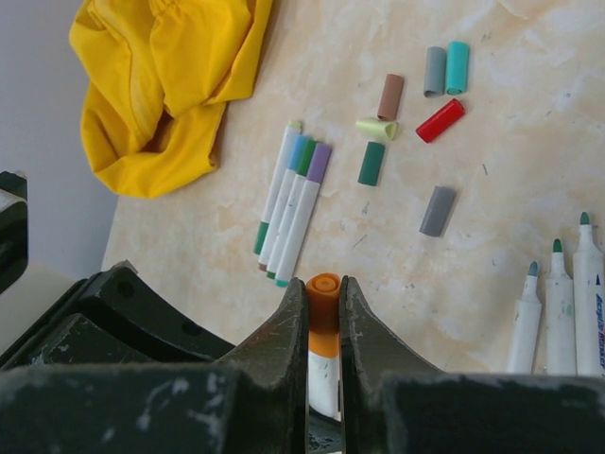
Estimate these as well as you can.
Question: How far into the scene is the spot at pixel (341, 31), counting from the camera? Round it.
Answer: About 34 cm.

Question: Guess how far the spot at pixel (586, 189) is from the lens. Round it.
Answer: 19 cm from the camera.

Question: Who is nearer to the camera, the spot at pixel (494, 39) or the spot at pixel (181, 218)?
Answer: Looks like the spot at pixel (494, 39).

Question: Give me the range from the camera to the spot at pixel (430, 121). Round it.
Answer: Maybe 25 cm.

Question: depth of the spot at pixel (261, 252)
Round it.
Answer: Close to 36 cm.

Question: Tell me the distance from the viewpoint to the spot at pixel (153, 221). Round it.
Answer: The spot at pixel (153, 221) sits about 57 cm away.

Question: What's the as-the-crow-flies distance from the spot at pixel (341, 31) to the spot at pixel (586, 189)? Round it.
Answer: approx 23 cm

